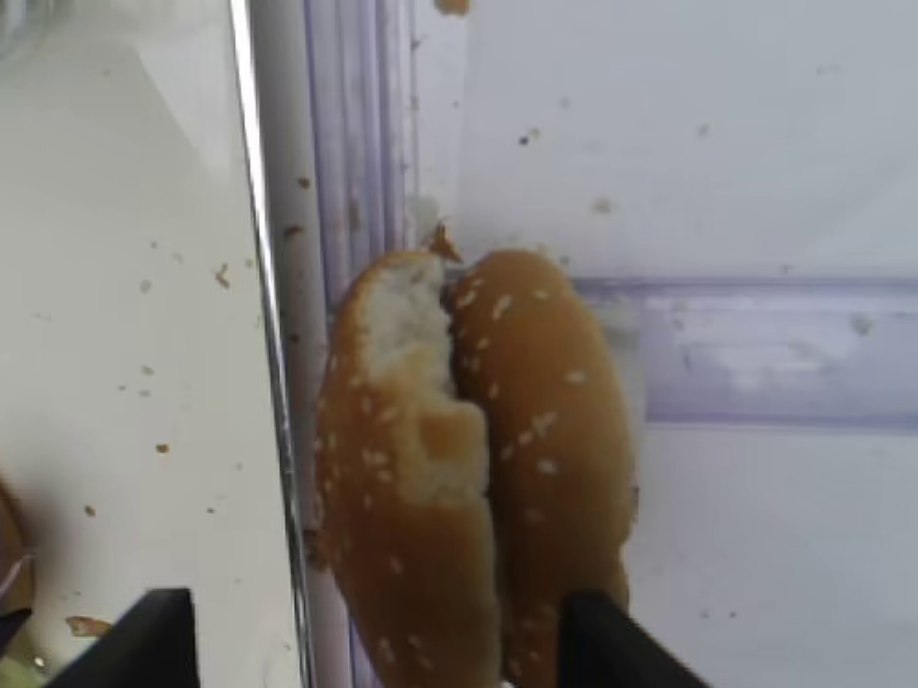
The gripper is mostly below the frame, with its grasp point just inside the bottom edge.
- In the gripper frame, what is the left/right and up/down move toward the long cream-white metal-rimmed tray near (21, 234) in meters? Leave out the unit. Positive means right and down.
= [-0.083, -0.036]
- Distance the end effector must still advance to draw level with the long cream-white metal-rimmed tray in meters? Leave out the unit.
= 0.114
